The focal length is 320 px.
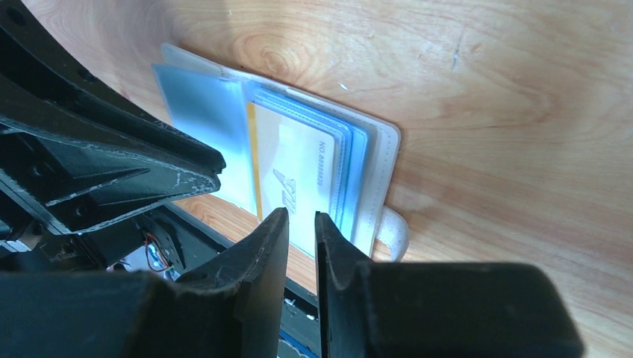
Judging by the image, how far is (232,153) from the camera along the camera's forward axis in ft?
0.635

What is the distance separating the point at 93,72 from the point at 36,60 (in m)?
0.197

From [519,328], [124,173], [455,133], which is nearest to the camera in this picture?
[519,328]

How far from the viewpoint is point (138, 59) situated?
0.236 metres

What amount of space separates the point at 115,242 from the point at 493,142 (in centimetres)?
43.0

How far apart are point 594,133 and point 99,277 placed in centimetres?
11.7

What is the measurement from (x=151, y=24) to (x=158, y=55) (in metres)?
0.020

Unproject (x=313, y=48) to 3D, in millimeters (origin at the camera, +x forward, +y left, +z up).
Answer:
(134, 0, 54)

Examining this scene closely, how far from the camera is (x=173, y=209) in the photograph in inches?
14.44

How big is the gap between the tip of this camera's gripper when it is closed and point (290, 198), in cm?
2.9

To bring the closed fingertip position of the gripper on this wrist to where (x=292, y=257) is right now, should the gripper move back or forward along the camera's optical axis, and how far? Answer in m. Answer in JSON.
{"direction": "forward", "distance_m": 0.082}

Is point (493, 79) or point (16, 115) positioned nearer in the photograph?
point (493, 79)

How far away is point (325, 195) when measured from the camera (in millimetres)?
159

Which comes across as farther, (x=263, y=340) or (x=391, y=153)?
(x=391, y=153)

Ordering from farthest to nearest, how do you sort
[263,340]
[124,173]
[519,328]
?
[124,173] → [263,340] → [519,328]

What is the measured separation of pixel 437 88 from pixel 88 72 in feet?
0.540

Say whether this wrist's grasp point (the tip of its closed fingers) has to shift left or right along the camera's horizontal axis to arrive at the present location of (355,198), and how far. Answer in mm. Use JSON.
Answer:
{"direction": "right", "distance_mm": 26}

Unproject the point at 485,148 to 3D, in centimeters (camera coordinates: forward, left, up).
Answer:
(10.9, -5.9, 1.0)

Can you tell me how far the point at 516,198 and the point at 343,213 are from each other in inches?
2.92

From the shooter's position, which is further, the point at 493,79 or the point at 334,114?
the point at 334,114

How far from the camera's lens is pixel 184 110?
197 mm

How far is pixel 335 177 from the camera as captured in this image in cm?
14.8

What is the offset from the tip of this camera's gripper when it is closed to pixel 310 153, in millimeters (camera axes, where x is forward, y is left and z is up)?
(1, -5, 29)

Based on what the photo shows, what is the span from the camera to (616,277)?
4.02 inches

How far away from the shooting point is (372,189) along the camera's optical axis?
0.472 ft

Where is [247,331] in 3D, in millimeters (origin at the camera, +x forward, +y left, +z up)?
(66, 14, -32)

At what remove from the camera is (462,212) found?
0.126 m
